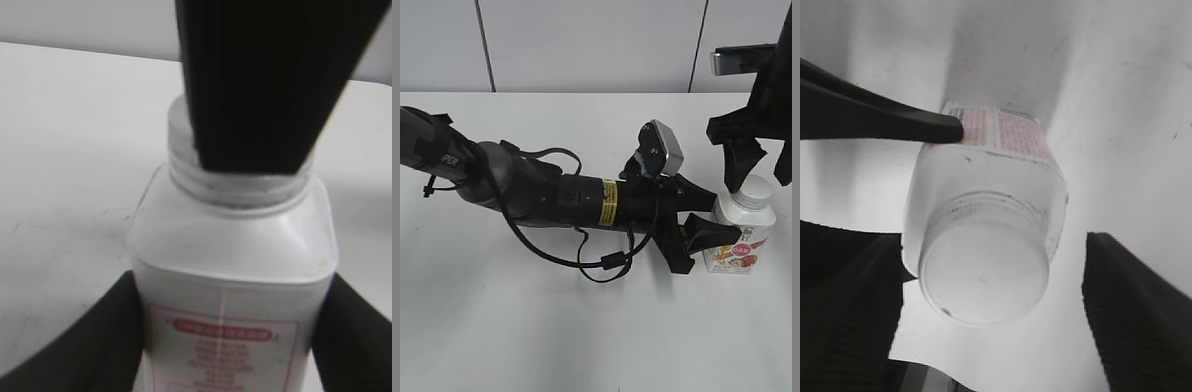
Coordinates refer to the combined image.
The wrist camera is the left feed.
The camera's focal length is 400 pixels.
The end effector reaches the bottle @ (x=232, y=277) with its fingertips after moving zero centimetres to the right, two centimetres up and two centimetres back.
